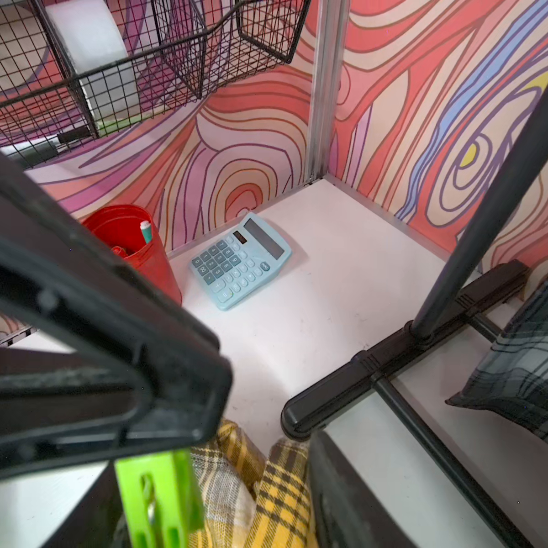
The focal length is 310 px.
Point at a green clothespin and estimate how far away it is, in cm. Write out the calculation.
Position in the image: (159, 498)
Edge pixels: (123, 509), (201, 494)
Size in pixels = √((201 − 123)² + (509 − 494)²) = 79 px
True size ≈ 1.6 cm
Distance = focal length × true size ÷ size in pixels = 310 × 1.6 ÷ 79 = 6.3 cm
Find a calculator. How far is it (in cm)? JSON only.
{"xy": [240, 260], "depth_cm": 51.0}
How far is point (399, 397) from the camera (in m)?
0.348
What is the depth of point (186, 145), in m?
0.522
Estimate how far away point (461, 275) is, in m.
0.299
